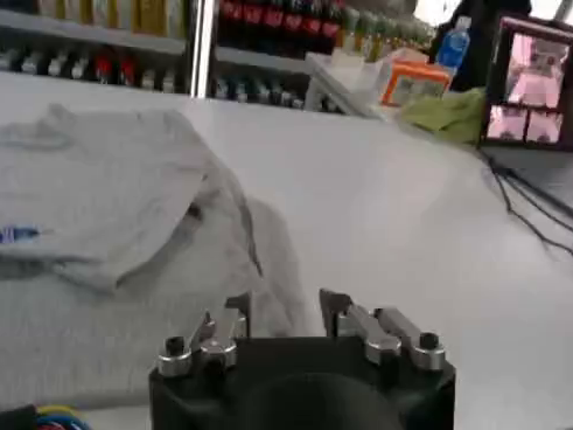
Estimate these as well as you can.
Question: Tell me how far into the scene the spot at pixel x=215, y=153 sits, measured from the camera. (in centimeters) Leave out the unit.
Answer: 49

Question: What's the distance to the spot at pixel x=278, y=89 from the camera position (centimeters)? Leave out the unit.
Answer: 151

Question: Estimate how far from the lens the spot at pixel x=98, y=99 is. (in centimeters) Leave out the unit.
Answer: 55

Question: So how far away from us is the spot at pixel x=571, y=116 in this picture (centimeters)? Leave out the unit.
Answer: 81

Question: How far away from the viewer does the spot at pixel x=545, y=63 sit (centimeters)? Leave out the unit.
Answer: 75

